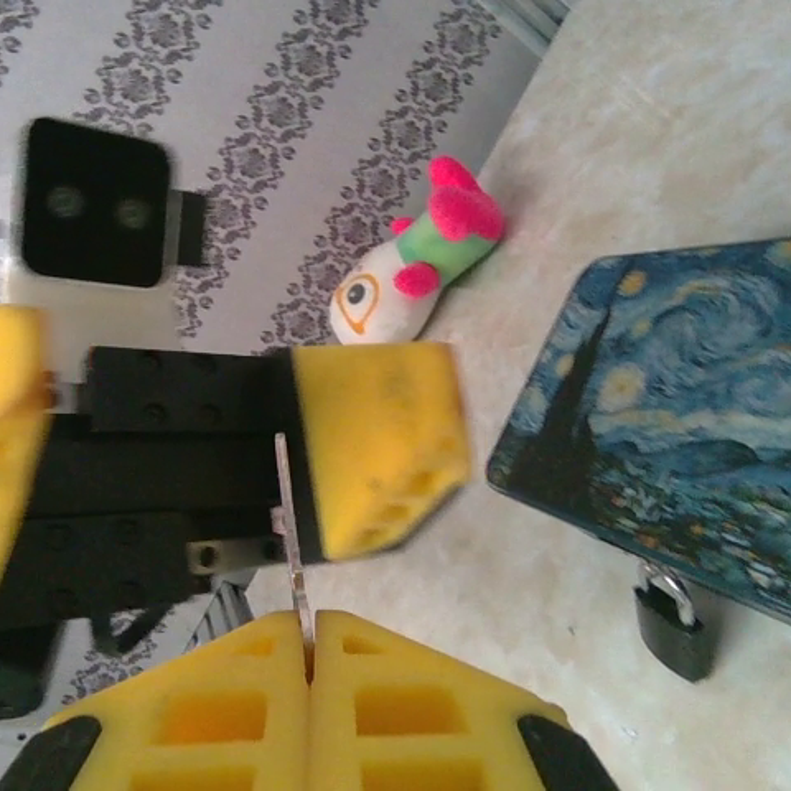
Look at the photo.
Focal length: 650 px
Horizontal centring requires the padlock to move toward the left.
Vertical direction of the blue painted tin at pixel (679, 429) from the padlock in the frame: up
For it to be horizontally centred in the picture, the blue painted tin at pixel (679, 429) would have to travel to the left.
